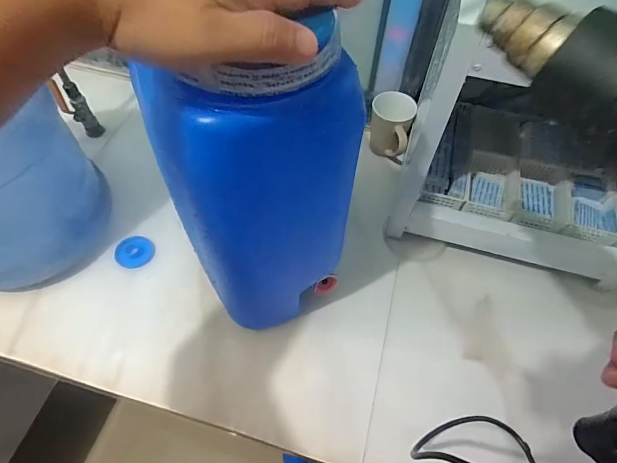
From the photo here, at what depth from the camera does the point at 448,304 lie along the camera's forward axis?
23.17 inches

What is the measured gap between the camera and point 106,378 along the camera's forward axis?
1.704ft

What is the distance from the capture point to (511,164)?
65.0 cm

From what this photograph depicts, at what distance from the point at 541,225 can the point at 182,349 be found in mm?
558

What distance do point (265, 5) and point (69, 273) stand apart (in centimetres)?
57.9

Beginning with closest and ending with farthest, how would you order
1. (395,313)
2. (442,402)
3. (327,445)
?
1. (327,445)
2. (442,402)
3. (395,313)

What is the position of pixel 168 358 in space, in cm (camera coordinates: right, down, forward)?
(-19.8, 17.9, 54.3)

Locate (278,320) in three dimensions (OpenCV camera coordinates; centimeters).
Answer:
(-4.3, 12.5, 54.2)

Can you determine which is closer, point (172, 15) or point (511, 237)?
point (172, 15)

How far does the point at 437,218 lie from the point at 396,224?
0.221ft

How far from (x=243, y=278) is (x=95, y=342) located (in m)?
0.271

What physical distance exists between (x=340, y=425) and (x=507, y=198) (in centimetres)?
43.4

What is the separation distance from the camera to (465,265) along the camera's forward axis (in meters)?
0.625

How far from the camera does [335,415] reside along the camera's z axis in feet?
1.641

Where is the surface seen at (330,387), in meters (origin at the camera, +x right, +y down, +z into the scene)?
(0.030, 0.210, 0.519)

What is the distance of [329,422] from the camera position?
49.5 centimetres

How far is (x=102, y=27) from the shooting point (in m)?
0.193

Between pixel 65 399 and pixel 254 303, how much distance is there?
2.794 ft

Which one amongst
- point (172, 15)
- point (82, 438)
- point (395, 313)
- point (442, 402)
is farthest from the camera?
point (82, 438)

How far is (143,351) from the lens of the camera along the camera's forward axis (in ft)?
1.804

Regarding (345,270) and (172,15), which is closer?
(172,15)

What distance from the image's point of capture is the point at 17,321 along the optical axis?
0.571m

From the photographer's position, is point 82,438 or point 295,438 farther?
point 82,438
